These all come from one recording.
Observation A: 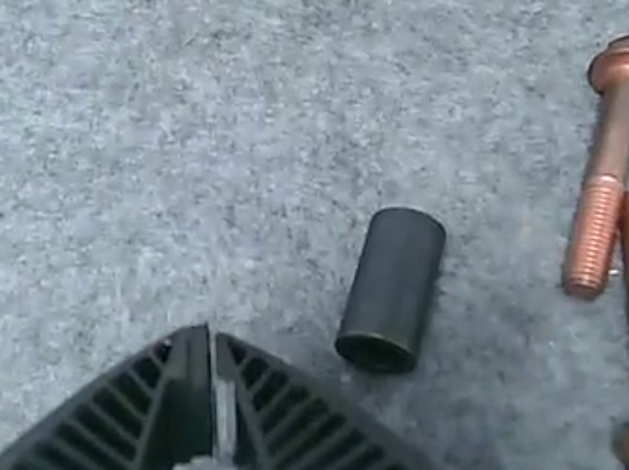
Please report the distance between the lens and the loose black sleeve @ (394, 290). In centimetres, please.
18.1 cm
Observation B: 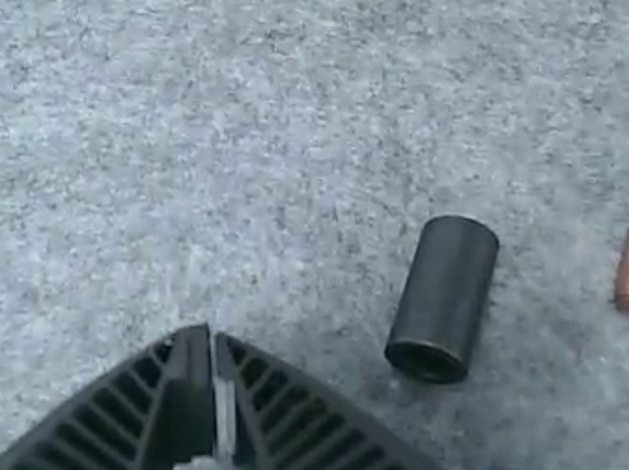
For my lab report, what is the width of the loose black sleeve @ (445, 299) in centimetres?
1.8 cm
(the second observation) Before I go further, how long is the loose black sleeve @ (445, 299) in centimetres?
3.8 cm
